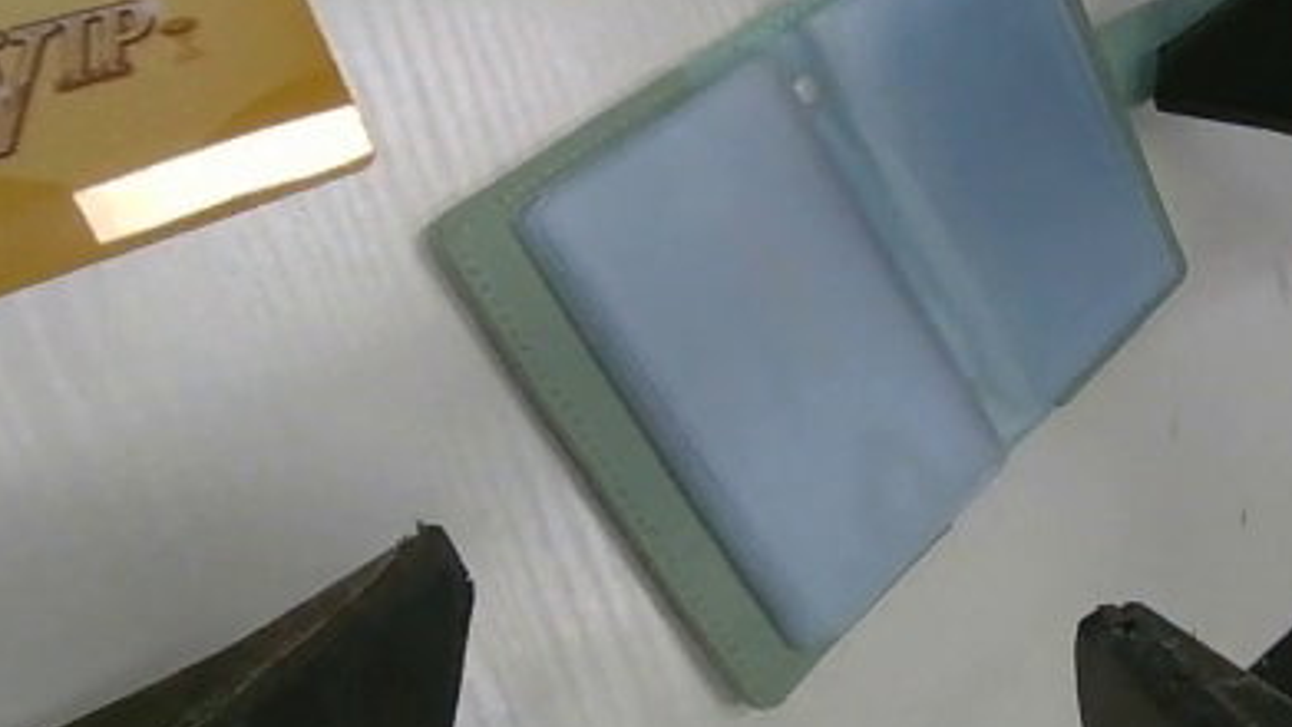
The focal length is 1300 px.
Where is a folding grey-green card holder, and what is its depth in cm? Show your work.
Pixel: (817, 272)
Edge pixels: (721, 45), (993, 475)
Apparent size = sqrt((993 - 721)^2 + (475 - 45)^2) = 509 px
Real size ≈ 10.0 cm
Depth = focal length * real size / apparent size = 1300 * 10.0 / 509 = 25.5 cm
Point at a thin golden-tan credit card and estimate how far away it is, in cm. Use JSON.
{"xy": [38, 61], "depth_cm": 17.4}
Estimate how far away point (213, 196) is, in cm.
18.7
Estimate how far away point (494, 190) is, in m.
0.211
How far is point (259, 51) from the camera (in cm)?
19.2
